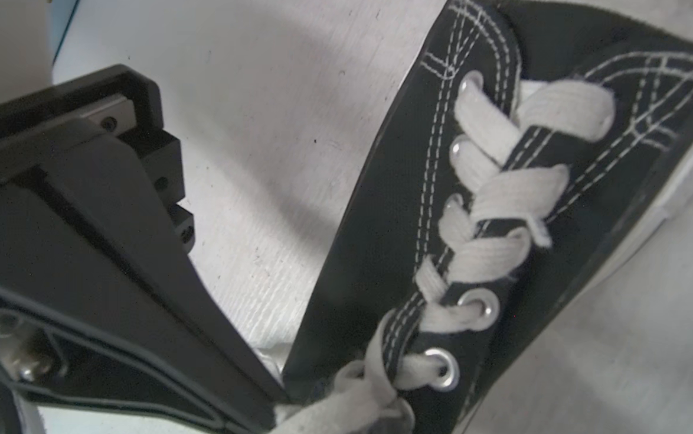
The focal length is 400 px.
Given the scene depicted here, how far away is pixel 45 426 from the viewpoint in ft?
0.909

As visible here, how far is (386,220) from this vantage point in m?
0.127

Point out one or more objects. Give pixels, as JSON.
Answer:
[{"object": "lace band", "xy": [324, 423]}]

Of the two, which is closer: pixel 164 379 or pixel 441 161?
pixel 164 379

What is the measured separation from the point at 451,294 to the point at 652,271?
0.198 feet

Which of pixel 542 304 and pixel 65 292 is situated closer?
pixel 65 292

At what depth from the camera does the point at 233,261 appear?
0.660 feet

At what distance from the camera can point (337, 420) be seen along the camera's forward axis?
8.9cm

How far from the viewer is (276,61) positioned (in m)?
0.206

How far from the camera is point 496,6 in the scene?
10.8 centimetres

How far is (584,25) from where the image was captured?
0.314 feet

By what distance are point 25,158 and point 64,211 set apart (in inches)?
0.58

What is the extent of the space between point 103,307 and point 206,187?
14.1 centimetres

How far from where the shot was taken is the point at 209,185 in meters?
0.220

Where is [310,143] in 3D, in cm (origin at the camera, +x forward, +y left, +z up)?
(18.5, 1.7, 3.2)

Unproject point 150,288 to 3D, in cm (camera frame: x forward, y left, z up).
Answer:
(9.4, 4.7, -1.6)

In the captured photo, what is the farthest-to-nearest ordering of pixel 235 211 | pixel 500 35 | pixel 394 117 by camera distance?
pixel 235 211
pixel 394 117
pixel 500 35

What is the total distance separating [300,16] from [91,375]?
17.3cm
